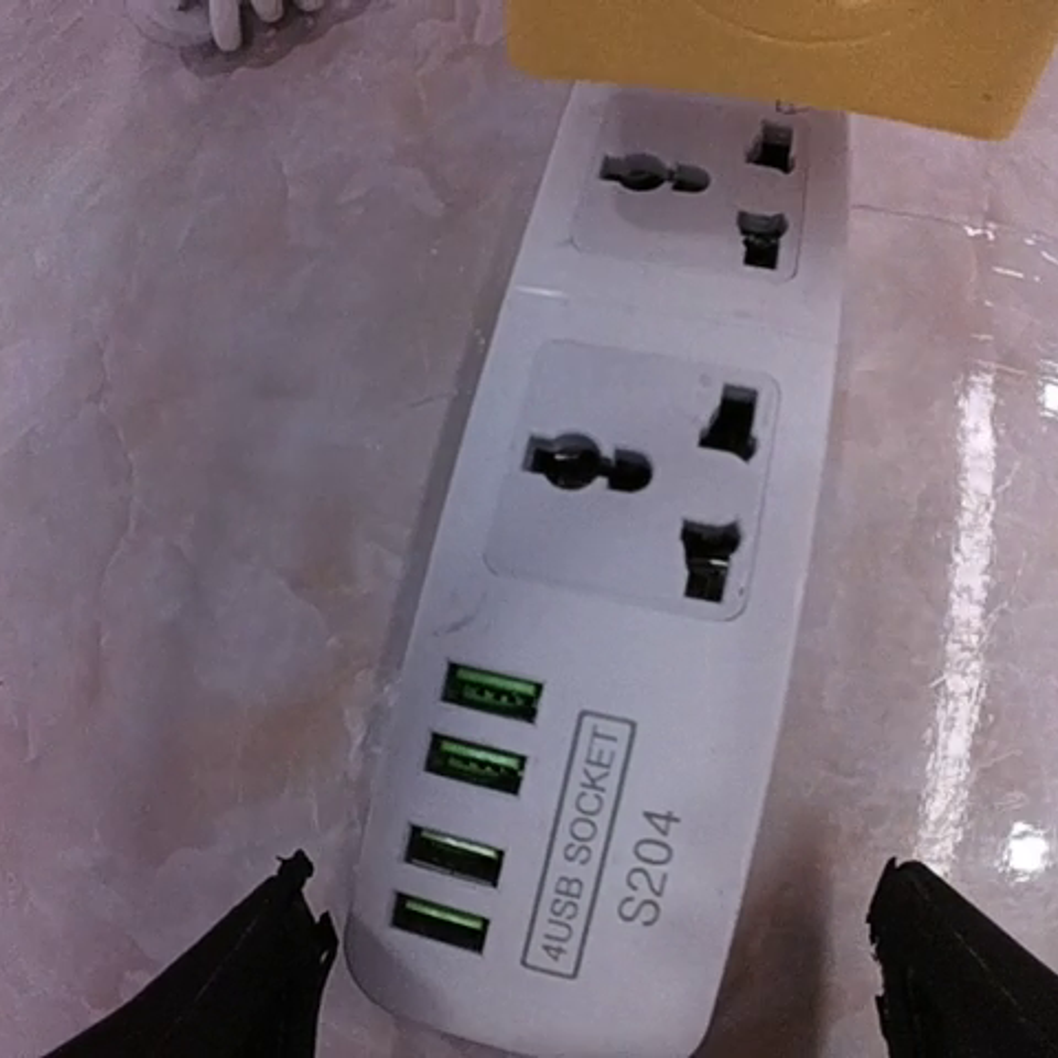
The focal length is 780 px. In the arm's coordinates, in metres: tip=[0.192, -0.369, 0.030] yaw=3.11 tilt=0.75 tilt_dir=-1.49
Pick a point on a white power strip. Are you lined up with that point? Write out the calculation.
White power strip: pixel (585, 732)
Spot straight below the gripper: (593, 915)
Gap right in the picture ≈ 0.000 m
Gap up in the picture ≈ 0.025 m
Picture right, in the arm's axes = (cos(yaw), sin(yaw)) = (cos(3.11), sin(3.11)) = (-1.000, 0.032)
Picture up, in the arm's axes = (-sin(yaw), cos(yaw)) = (-0.032, -1.000)
Move = gap right × picture right + gap up × picture up = 0.000 × (-1.000, 0.032) + 0.025 × (-0.032, -1.000) = (-0.001, -0.025) m
New position = tip + move = (0.192, -0.369) + (-0.001, -0.025) = (0.191, -0.394) m
Distance to move = √((-0.001)² + (-0.025)²) = 0.025 m
Lined up (within 0.02 m)? 0.025 ≥ 0.02, so no
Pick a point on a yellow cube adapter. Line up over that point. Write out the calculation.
Yellow cube adapter: pixel (942, 65)
Spot straight below the gripper: (593, 915)
Gap right in the picture ≈ 0.043 m
Gap up in the picture ≈ 0.085 m
Picture right, in the arm's axes = (cos(yaw), sin(yaw)) = (cos(3.11), sin(3.11)) = (-1.000, 0.032)
Picture up, in the arm's axes = (-sin(yaw), cos(yaw)) = (-0.032, -1.000)
Move = gap right × picture right + gap up × picture up = 0.043 × (-1.000, 0.032) + 0.085 × (-0.032, -1.000) = (-0.046, -0.084) m
New position = tip + move = (0.192, -0.369) + (-0.046, -0.084) = (0.146, -0.453) m
Distance to move = √((-0.046)² + (-0.084)²) = 0.096 m
Lined up already (within 0.02 m)? 0.096 ≥ 0.02, so no
